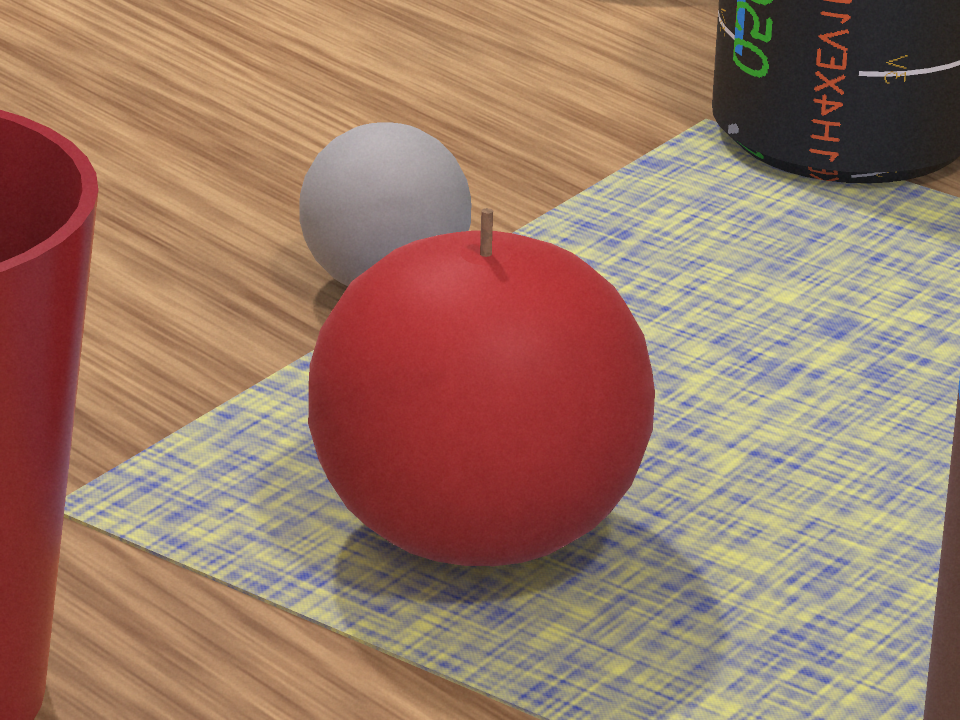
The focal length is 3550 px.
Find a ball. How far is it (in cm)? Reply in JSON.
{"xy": [379, 196], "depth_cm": 85.8}
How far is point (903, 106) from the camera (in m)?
0.94
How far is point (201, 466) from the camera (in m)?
0.81
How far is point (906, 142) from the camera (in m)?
0.94
